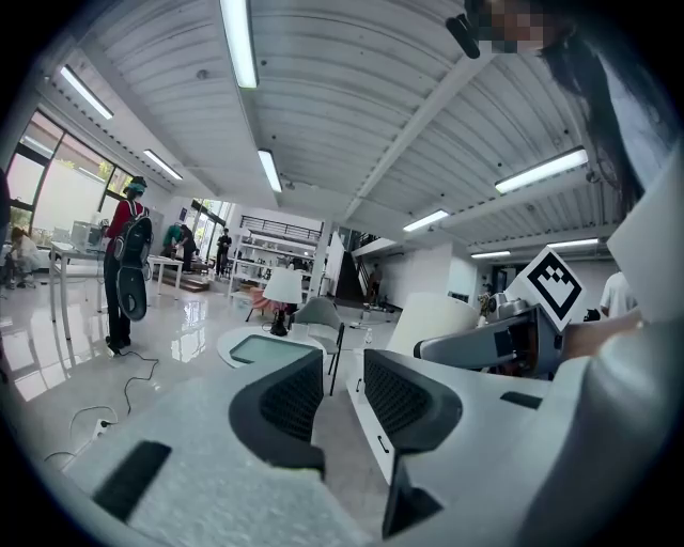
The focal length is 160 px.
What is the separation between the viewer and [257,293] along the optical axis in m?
2.54

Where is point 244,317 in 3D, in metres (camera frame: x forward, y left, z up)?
(2.651, 1.819, -0.823)

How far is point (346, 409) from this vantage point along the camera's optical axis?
113.2 centimetres

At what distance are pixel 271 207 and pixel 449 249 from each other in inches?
216.15

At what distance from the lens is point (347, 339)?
296.0 cm

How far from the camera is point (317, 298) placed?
1673mm

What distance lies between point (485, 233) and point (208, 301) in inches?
271.23

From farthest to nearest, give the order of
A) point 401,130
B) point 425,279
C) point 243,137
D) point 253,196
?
point 425,279 > point 253,196 > point 243,137 > point 401,130

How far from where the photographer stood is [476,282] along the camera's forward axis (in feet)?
15.43

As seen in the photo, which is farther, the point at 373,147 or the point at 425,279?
the point at 425,279

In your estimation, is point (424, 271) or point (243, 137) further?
point (424, 271)

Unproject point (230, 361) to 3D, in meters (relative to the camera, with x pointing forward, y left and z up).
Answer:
(0.450, 0.389, -0.306)

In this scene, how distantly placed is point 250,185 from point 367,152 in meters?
2.89

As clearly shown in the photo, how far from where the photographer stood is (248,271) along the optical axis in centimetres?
365.5

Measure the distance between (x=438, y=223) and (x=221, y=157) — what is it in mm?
4866

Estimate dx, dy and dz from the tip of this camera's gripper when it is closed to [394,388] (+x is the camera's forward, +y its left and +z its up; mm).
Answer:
(-41, -18, -4)

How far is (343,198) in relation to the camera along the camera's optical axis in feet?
11.67

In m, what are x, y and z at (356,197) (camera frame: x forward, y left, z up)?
(3.207, -0.282, 1.608)

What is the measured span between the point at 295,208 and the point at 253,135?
270.9 cm

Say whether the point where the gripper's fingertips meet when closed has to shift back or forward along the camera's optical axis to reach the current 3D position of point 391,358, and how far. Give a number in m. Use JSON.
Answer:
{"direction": "back", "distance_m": 0.029}

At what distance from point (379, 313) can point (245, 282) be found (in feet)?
13.36

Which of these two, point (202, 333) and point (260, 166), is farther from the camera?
point (260, 166)

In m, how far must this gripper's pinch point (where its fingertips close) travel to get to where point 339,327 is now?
1.45

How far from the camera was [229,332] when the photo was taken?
66.2cm

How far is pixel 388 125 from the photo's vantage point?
4.912 ft

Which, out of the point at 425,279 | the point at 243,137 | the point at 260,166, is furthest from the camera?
the point at 425,279

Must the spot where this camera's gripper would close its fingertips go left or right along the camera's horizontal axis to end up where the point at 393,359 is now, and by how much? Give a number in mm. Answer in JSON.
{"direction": "right", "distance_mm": 20}
